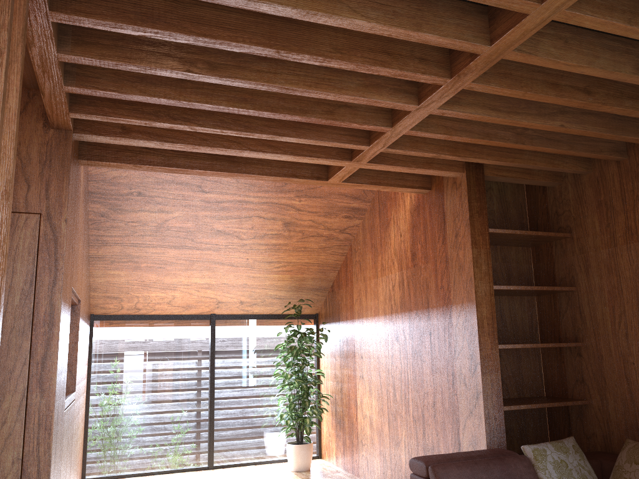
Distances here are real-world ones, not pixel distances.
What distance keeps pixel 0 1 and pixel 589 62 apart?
7.01ft

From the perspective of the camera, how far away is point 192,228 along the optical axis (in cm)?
485

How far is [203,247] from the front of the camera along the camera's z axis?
5.06 metres

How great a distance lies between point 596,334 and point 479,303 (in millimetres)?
850

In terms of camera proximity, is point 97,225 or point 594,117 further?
point 97,225

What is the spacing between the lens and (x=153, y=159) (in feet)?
11.2

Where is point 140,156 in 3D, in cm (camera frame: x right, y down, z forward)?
(-115, -53, 338)

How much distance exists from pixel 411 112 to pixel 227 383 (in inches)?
159

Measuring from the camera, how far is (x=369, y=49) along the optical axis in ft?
7.46

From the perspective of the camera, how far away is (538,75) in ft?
8.47

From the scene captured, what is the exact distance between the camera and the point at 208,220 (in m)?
4.81

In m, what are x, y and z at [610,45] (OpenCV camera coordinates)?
(1.21, -0.85, 2.38)

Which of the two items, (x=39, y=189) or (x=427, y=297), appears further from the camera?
(x=427, y=297)

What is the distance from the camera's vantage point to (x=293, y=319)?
6.20m

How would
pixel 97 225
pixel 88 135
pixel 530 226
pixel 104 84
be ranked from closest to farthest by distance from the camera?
pixel 104 84, pixel 88 135, pixel 530 226, pixel 97 225

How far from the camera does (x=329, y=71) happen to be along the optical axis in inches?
98.9

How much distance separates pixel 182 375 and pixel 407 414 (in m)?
2.53

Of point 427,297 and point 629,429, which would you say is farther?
point 427,297

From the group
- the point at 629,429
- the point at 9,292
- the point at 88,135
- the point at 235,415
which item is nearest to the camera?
the point at 9,292

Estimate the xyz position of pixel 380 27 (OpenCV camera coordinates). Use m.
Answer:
(0.19, -0.78, 1.99)

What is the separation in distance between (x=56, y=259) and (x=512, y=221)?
3.17m

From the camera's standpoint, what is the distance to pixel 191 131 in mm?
3088

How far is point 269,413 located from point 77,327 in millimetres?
2577
